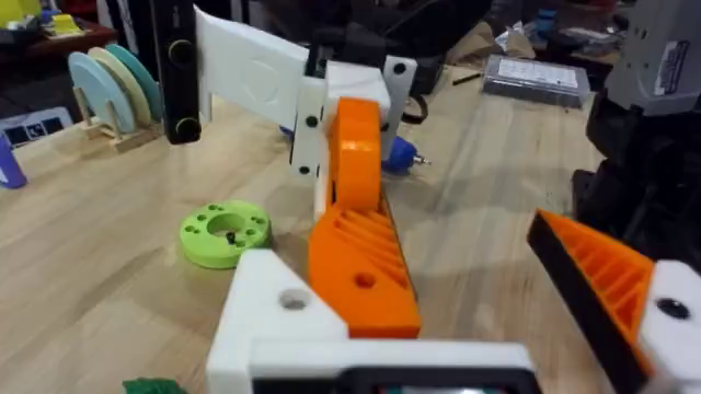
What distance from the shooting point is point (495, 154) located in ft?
1.968

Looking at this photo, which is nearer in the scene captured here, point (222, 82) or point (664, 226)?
point (222, 82)

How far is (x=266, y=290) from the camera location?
13.4cm

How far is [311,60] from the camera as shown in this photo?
0.816 feet

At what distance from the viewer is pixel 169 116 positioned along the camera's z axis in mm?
323

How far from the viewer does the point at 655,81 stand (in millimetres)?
334

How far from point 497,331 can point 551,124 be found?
1.616 ft

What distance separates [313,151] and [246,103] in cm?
6.9

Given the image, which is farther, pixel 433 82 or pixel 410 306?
pixel 433 82

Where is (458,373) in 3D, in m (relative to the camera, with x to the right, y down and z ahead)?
(0.028, 0.043, 0.099)

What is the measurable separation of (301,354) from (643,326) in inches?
5.56

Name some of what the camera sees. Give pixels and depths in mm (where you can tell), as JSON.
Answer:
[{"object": "white holder", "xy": [274, 317], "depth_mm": 125}, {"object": "lime-green disc", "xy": [225, 232], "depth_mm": 423}, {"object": "blue screwdriver", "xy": [400, 153]}]

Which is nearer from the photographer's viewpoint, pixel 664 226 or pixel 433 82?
pixel 664 226

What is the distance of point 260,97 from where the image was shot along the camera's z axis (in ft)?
0.948

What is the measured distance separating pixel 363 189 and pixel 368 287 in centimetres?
5.1

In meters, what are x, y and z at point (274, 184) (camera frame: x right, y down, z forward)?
(-0.092, -0.021, 0.504)

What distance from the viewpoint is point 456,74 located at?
2.934 feet

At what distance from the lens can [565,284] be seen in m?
0.192
